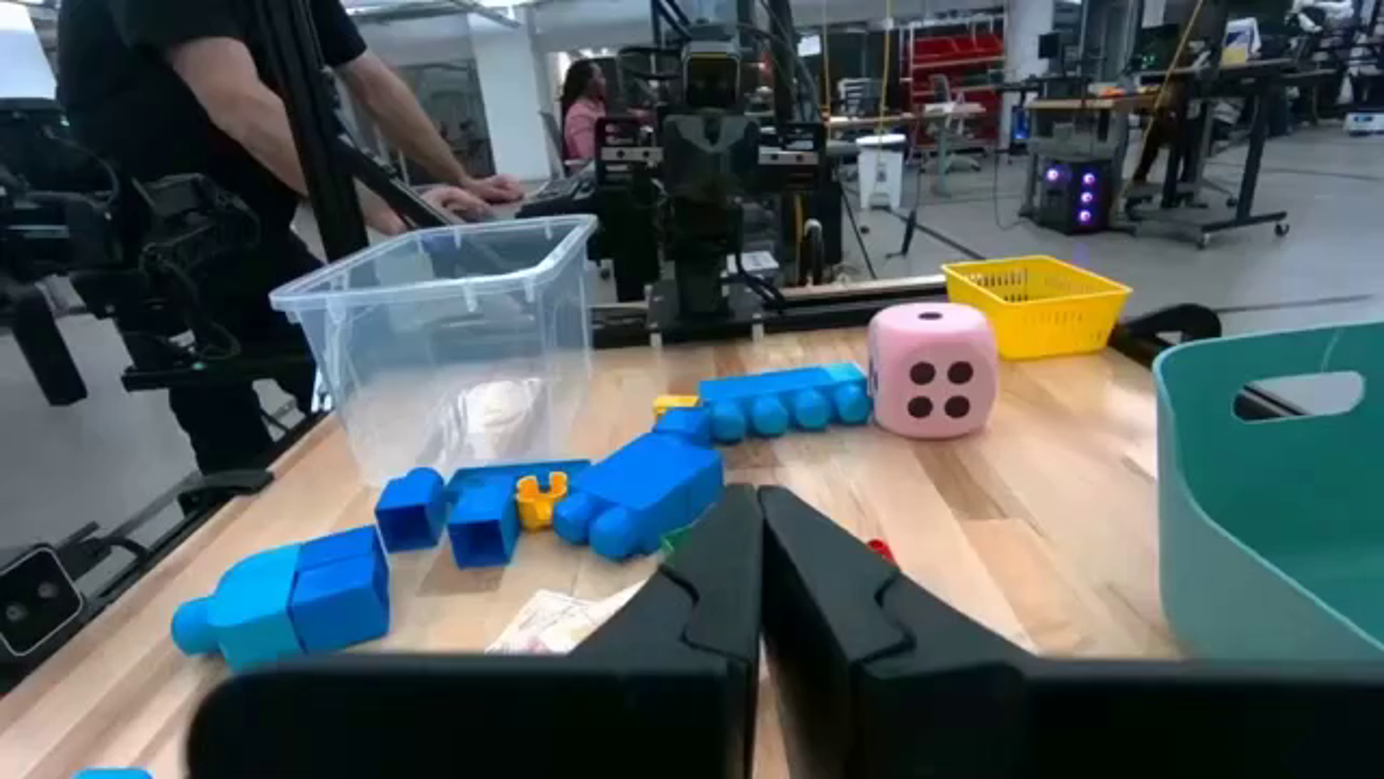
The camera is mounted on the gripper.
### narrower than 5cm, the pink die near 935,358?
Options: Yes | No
No

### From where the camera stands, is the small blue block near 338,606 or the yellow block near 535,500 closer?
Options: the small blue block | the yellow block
the small blue block

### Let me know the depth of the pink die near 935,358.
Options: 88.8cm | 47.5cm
47.5cm

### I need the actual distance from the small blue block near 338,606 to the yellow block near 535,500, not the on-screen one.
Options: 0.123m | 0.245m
0.123m

